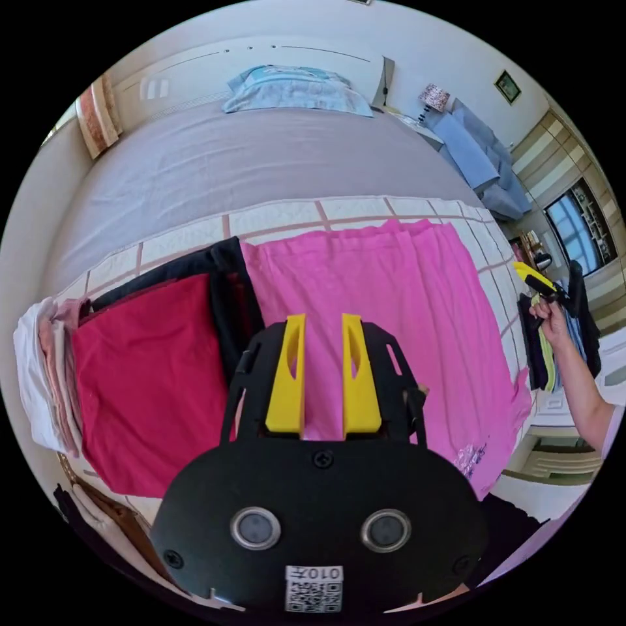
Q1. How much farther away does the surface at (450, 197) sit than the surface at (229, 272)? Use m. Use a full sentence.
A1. The range offset of the surface at (450, 197) beyond the surface at (229, 272) is 0.279m.

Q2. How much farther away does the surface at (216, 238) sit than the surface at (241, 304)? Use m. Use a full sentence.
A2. The range offset of the surface at (216, 238) beyond the surface at (241, 304) is 0.046m.

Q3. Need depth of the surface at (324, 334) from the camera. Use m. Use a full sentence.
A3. The camera sees the surface at (324, 334) at a depth of 0.291m.

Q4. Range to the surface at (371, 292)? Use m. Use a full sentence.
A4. The distance from the camera to the surface at (371, 292) is 0.329m.

